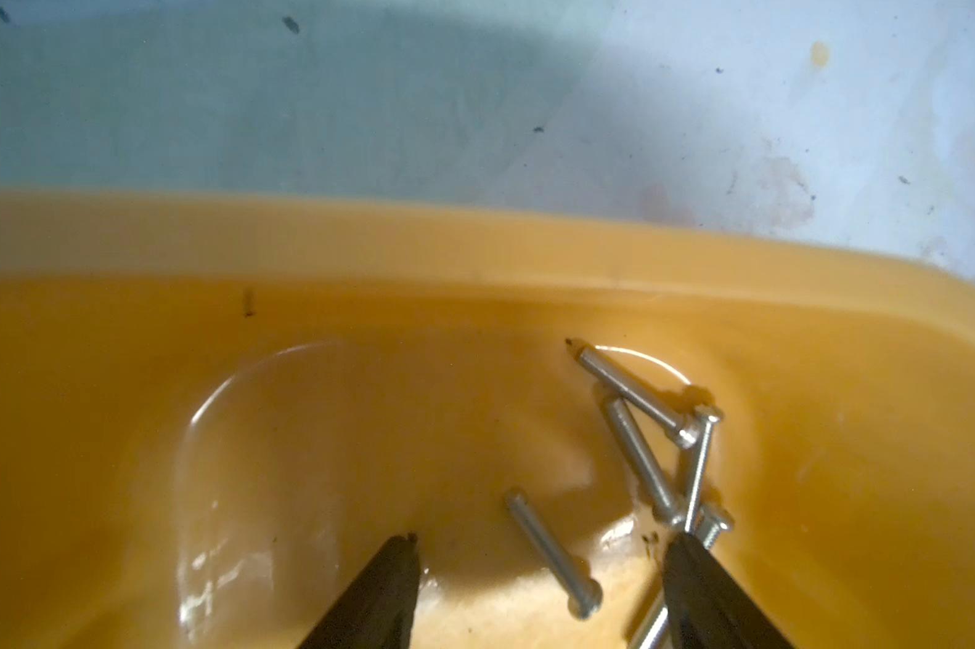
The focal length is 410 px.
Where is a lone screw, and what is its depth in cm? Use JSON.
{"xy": [554, 553], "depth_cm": 10.0}
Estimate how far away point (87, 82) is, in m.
0.078
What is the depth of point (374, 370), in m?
0.091
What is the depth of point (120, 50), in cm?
7.9
